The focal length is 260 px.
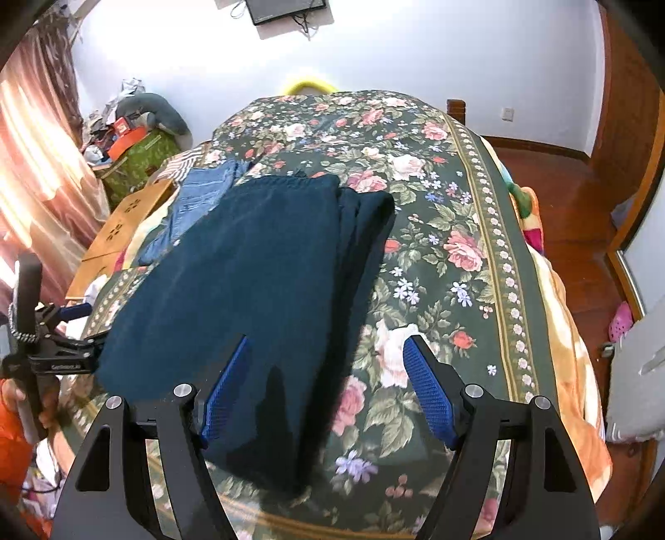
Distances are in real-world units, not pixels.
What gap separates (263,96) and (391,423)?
166.3cm

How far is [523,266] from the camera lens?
0.230m

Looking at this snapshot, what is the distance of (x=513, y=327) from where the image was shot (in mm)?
198

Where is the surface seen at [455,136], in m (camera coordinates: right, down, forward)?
(0.234, -0.250, 0.368)

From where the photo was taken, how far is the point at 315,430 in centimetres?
15.8

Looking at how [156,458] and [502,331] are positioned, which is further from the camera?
[502,331]

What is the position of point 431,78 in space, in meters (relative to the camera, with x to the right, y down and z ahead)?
(0.604, -1.119, 1.044)

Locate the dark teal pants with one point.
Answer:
(257, 266)

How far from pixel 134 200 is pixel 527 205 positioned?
1155mm

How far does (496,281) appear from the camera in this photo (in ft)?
0.760

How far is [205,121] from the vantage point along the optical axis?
4.476ft

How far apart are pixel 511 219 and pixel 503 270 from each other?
8.9 centimetres

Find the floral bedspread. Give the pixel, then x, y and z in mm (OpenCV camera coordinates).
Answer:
[465, 195], at (195, -111, 305)

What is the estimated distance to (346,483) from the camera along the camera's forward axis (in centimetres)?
12.6

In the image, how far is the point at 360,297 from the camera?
0.753 feet

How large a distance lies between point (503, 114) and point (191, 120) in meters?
2.075

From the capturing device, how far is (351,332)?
0.694ft

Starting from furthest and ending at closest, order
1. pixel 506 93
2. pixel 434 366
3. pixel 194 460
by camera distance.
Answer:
1. pixel 506 93
2. pixel 434 366
3. pixel 194 460

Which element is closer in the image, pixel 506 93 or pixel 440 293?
pixel 440 293
